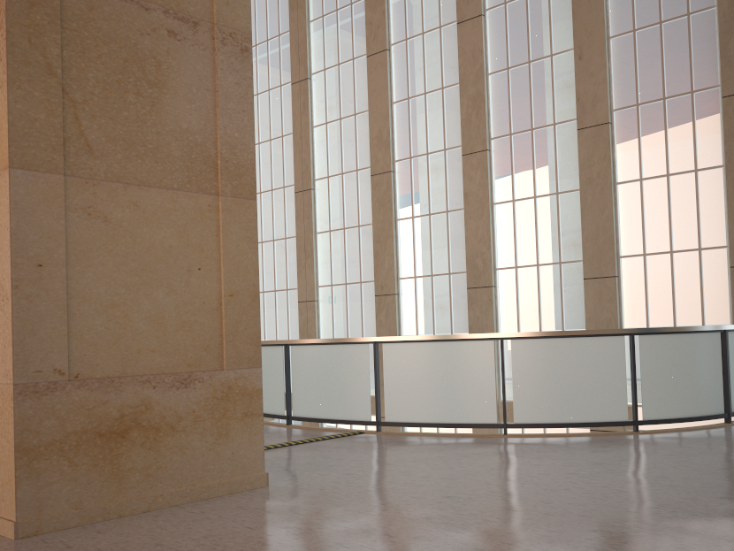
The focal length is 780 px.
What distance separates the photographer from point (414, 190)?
2199 centimetres

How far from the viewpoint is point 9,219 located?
750 centimetres

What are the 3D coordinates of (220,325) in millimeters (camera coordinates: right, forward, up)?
(-1727, 9219, -597)

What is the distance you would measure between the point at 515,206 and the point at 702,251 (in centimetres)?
480

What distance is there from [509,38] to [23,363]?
15.9 m

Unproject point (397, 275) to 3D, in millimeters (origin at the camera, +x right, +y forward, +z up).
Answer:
(867, 22249, -7)

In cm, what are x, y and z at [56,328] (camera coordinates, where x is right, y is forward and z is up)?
(-307, 773, -53)

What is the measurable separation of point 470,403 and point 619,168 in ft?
24.5

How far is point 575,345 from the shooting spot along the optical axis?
13197 mm

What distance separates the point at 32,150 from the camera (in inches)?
304

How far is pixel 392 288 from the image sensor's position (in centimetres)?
2222

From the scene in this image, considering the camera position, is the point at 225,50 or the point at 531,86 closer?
the point at 225,50

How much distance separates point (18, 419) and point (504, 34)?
16.3 meters

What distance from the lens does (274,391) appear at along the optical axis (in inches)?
645

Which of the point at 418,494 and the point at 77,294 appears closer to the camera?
the point at 77,294

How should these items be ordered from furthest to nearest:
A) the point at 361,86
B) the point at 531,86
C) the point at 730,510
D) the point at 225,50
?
the point at 361,86 > the point at 531,86 > the point at 225,50 > the point at 730,510

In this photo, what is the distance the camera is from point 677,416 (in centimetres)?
1327

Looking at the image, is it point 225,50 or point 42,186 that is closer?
point 42,186

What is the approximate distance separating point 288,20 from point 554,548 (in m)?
22.6

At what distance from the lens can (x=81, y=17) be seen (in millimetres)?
8267

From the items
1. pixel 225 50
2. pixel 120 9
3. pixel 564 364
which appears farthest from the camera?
pixel 564 364

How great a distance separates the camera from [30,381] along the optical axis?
750 centimetres

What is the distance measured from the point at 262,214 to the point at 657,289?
45.3 ft
